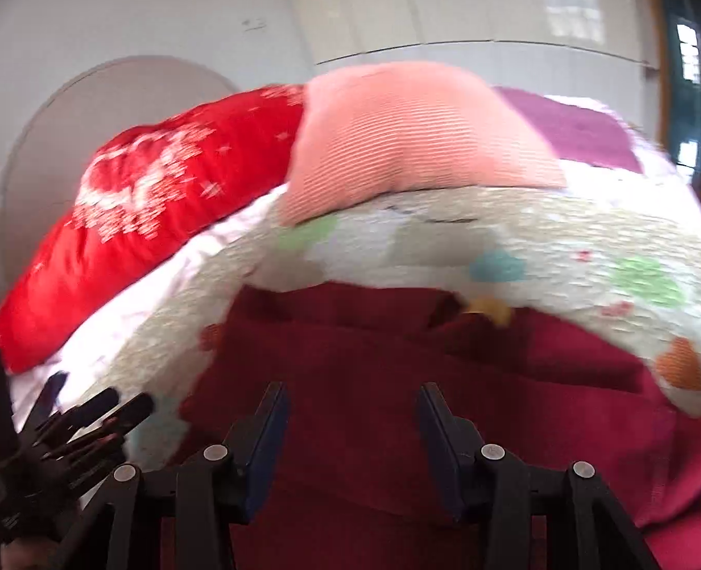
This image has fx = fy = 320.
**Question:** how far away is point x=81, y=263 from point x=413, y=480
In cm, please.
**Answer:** 56.5 cm

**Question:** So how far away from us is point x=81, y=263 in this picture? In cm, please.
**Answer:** 39.7 cm

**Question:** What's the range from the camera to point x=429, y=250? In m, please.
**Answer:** 0.345 m

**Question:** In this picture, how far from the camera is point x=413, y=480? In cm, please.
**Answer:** 16.8 cm

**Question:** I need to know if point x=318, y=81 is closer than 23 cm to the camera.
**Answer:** no

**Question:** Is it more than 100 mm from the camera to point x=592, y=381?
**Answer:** yes

